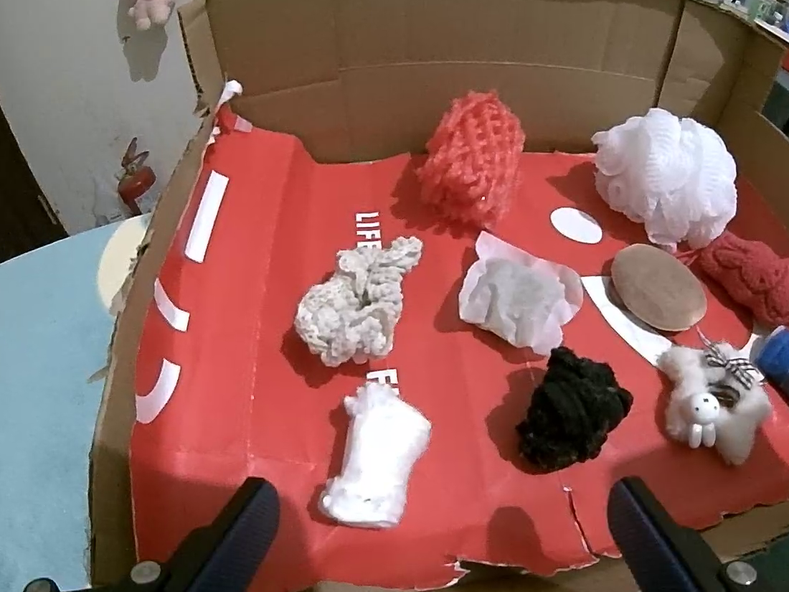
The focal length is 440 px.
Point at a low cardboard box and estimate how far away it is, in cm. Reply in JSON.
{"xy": [370, 42], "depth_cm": 19.5}
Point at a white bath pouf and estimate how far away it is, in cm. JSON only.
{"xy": [668, 175], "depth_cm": 19.9}
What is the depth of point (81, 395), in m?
0.171
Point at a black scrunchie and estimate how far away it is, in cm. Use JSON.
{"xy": [571, 412], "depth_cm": 14.1}
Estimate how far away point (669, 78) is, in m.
0.225
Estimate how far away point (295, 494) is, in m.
0.151
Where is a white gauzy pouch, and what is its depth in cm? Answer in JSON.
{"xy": [517, 297], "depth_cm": 18.5}
